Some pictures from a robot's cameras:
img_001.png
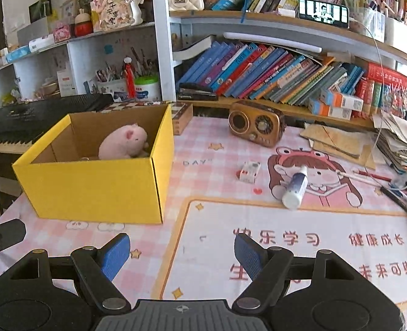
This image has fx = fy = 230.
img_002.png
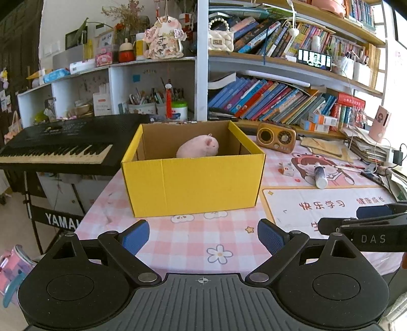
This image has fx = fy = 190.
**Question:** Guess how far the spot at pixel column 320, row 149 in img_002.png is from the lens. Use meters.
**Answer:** roughly 0.644 meters

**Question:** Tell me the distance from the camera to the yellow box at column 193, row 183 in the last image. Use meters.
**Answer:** roughly 0.315 meters

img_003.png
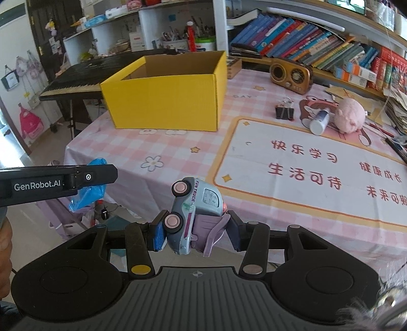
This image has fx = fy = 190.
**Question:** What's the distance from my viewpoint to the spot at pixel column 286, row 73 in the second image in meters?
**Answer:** roughly 0.763 meters

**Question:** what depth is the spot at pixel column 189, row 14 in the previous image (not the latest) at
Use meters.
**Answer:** roughly 0.586 meters

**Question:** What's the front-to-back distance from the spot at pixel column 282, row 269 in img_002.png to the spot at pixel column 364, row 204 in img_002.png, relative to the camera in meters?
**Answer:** roughly 0.307 meters

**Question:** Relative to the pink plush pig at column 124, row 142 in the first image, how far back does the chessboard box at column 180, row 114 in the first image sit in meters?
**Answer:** roughly 0.192 meters

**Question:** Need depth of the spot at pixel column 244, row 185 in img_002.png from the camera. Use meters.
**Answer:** roughly 0.337 meters

